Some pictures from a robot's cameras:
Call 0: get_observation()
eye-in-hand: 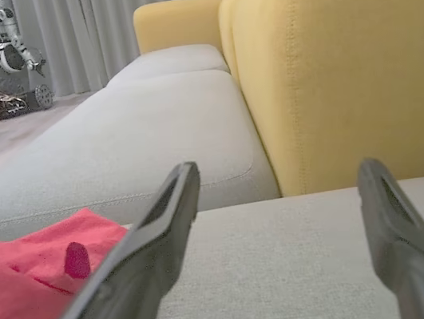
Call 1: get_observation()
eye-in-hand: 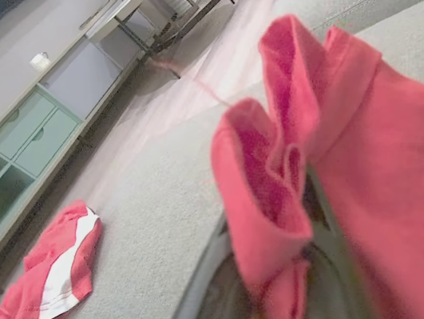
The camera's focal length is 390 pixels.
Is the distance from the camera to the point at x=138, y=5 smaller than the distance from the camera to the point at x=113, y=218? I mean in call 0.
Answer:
nope
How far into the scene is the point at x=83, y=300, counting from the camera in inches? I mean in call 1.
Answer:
16.7
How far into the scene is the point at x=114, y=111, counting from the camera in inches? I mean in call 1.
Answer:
112.7
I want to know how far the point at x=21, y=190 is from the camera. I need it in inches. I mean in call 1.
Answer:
86.7
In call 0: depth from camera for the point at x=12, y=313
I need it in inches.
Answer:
9.1
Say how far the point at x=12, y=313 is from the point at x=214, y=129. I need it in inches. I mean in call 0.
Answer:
24.8
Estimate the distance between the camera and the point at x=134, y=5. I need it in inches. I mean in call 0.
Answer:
139.5
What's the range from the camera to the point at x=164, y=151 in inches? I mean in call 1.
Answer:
21.7
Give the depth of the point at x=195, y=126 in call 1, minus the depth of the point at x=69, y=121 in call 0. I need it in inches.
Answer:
-23.1
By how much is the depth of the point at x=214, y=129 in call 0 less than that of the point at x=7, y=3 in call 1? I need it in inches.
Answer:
69.4
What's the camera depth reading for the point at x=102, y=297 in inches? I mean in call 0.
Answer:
2.9
